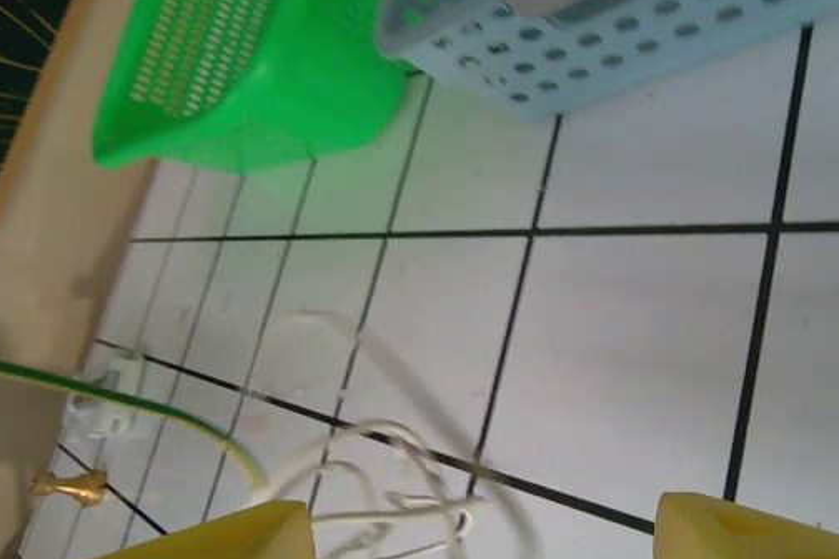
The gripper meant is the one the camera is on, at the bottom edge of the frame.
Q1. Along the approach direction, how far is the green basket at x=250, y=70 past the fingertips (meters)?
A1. 0.235

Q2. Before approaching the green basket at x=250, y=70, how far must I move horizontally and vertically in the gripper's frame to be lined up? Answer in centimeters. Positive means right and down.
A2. -9.9, -3.0

